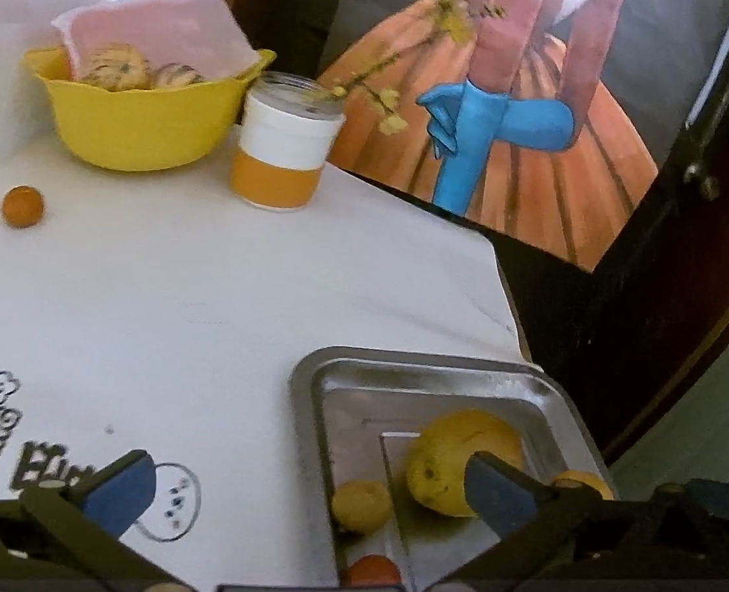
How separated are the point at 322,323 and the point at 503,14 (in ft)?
1.86

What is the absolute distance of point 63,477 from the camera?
0.560 ft

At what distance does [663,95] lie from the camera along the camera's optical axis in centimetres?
64.6

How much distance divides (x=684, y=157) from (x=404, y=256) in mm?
643

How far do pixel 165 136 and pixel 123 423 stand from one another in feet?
0.77

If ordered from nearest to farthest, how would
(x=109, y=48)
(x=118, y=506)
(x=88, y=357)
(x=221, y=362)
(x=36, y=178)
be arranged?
(x=118, y=506) → (x=88, y=357) → (x=221, y=362) → (x=109, y=48) → (x=36, y=178)

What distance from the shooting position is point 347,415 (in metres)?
0.26

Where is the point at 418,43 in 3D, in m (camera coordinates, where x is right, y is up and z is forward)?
(0.087, 0.369, 0.639)

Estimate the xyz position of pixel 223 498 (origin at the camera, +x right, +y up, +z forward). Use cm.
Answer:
(-6.2, -9.1, 19.8)

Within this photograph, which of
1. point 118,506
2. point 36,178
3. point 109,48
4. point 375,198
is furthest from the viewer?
point 375,198

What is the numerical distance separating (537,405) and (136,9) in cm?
44.4

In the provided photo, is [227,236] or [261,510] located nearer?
[261,510]

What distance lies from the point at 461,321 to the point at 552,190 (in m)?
0.49

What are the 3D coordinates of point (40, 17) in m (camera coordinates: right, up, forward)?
(-0.272, 0.256, 0.303)

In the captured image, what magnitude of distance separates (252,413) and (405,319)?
0.15 meters

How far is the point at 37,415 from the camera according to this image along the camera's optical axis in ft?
0.61

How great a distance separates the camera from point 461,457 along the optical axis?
0.21 metres

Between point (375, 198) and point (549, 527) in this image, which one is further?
point (375, 198)

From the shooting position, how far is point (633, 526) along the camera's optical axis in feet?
0.24

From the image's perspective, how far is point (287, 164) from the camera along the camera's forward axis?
0.38 metres

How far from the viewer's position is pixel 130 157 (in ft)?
1.14

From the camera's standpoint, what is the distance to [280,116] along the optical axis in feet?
1.17

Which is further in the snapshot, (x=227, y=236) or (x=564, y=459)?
(x=227, y=236)
